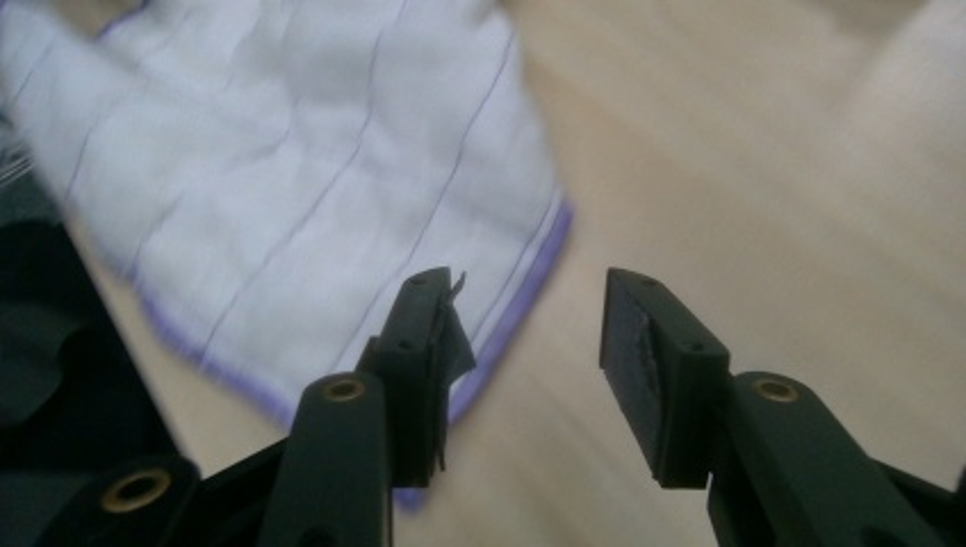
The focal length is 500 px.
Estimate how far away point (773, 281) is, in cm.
15.9
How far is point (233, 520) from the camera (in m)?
0.059
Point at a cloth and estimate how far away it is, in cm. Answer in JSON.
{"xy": [290, 149], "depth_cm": 20.3}
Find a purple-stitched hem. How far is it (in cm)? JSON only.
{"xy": [538, 276], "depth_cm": 16.7}
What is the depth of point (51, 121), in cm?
22.2
